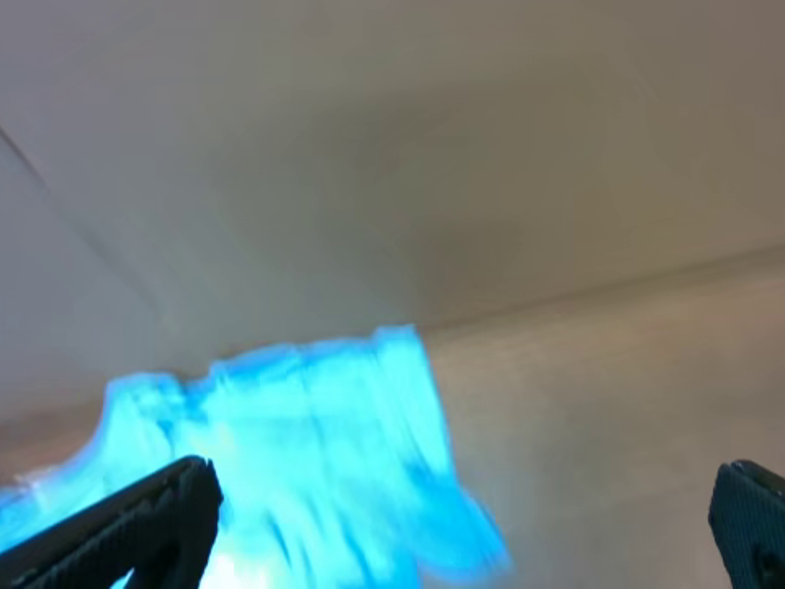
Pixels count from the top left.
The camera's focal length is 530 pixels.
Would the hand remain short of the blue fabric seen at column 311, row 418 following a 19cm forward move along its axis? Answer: Yes.
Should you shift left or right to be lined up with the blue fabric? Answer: Left.
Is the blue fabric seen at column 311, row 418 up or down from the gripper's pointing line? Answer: Down.
